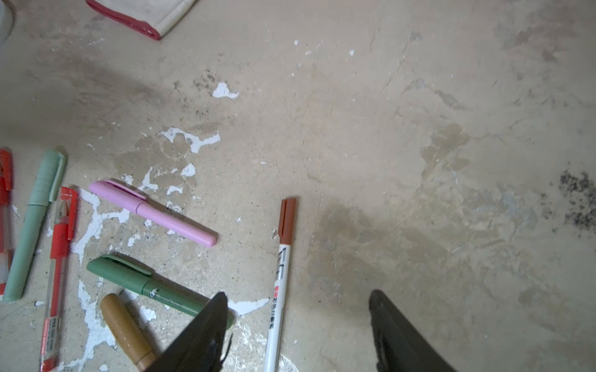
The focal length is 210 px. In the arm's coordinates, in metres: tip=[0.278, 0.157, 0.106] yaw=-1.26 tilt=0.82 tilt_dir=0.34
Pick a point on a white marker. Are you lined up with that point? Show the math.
White marker: at (280, 290)
Spot straight below the gripper: (301, 287)
Offset right in the picture ≈ -0.017 m
Offset up in the picture ≈ -0.001 m
Picture right, in the arm's axes = (cos(yaw), sin(yaw)) = (cos(-1.26), sin(-1.26)) = (0.306, -0.952)
Picture up, in the arm's axes = (-sin(yaw), cos(yaw)) = (0.952, 0.306)
Move = offset right × picture right + offset up × picture up = -0.017 × (0.306, -0.952) + (-0.001) × (0.952, 0.306) = (-0.006, 0.016) m
New position = tip + move = (0.278, 0.157) + (-0.006, 0.016) = (0.272, 0.173) m
Distance to move = √((-0.006)² + 0.016²) = 0.017 m
Lined up (within 0.02 m)? 0.017 < 0.02, so yes
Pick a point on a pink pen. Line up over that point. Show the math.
Pink pen: at (155, 212)
Spot straight below the gripper: (301, 287)
Offset right in the picture ≈ -0.137 m
Offset up in the picture ≈ 0.060 m
Picture right, in the arm's axes = (cos(yaw), sin(yaw)) = (cos(-1.26), sin(-1.26)) = (0.306, -0.952)
Picture up, in the arm's axes = (-sin(yaw), cos(yaw)) = (0.952, 0.306)
Move = offset right × picture right + offset up × picture up = -0.137 × (0.306, -0.952) + 0.060 × (0.952, 0.306) = (0.015, 0.149) m
New position = tip + move = (0.278, 0.157) + (0.015, 0.149) = (0.293, 0.306) m
Distance to move = √(0.015² + 0.149²) = 0.150 m
Lined up before moving (within 0.02 m)? 0.150 ≥ 0.02, so no
